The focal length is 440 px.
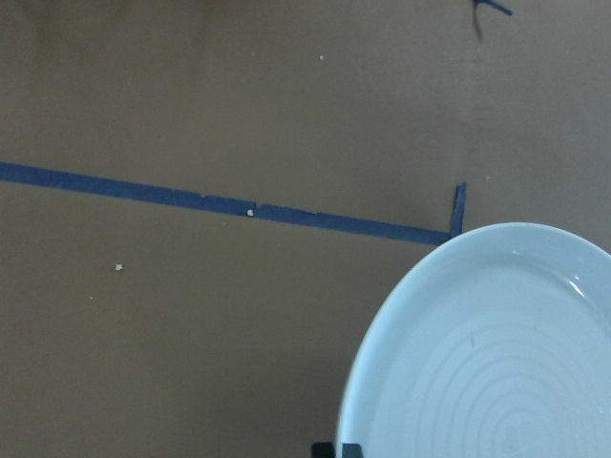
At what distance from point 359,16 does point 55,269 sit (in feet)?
0.794

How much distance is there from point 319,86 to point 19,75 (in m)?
0.170

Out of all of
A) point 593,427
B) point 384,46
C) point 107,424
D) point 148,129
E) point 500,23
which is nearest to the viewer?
point 593,427

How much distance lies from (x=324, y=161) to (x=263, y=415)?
0.155m

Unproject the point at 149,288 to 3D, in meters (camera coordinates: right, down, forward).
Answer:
(-0.087, 0.032, 0.246)

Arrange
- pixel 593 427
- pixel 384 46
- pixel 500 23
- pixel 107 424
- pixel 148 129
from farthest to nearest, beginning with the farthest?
pixel 500 23 → pixel 384 46 → pixel 148 129 → pixel 107 424 → pixel 593 427

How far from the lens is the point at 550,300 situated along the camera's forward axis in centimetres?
20.9

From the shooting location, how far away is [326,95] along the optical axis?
28.4 cm

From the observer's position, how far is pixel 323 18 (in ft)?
0.947

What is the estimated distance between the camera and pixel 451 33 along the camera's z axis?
31.1cm

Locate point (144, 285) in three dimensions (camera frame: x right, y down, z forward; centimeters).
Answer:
(-8.9, 3.0, 24.5)

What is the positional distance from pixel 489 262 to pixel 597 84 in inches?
9.32

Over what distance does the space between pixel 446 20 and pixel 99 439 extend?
1.116 feet

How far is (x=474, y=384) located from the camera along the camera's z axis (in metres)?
0.192

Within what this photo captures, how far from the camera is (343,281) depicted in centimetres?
27.4

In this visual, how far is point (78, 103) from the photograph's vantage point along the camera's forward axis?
24.7cm

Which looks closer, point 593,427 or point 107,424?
point 593,427

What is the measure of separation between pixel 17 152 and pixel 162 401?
0.155 m

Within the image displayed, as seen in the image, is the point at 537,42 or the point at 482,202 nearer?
the point at 482,202

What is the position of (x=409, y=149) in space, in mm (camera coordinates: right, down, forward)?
(68, -55, 294)

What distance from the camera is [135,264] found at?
0.245 metres

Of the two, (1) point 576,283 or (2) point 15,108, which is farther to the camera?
(2) point 15,108

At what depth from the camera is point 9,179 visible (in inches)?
9.22
